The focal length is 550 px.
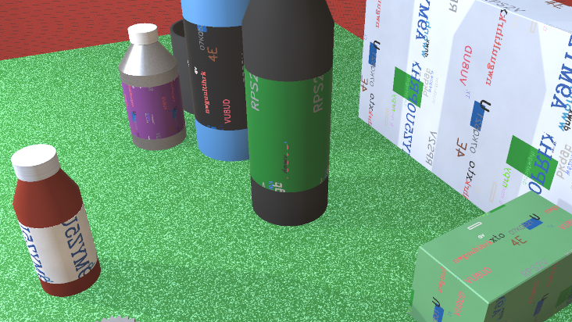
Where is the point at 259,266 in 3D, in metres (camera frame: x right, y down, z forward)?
(-0.023, 0.091, 0.475)

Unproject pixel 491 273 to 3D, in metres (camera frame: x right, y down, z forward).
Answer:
(0.139, 0.076, 0.365)

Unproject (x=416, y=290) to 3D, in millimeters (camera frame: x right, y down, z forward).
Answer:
(98, 97, 408)

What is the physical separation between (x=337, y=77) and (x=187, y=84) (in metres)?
0.228

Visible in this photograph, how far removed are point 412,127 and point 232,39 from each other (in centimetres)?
21.8

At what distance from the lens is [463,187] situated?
54.9 cm

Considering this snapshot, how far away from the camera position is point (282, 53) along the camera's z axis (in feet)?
1.390

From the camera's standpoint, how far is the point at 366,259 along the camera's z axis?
1.572ft

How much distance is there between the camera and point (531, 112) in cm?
44.7

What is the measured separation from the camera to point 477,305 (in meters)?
0.354

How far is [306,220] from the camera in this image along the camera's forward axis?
520 millimetres

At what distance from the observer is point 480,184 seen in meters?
0.526

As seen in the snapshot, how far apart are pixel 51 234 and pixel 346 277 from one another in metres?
0.235

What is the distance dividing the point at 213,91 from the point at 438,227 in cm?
26.4

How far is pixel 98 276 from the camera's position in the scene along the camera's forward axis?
0.467 m

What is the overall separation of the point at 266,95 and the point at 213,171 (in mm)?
174

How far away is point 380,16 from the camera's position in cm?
59.8
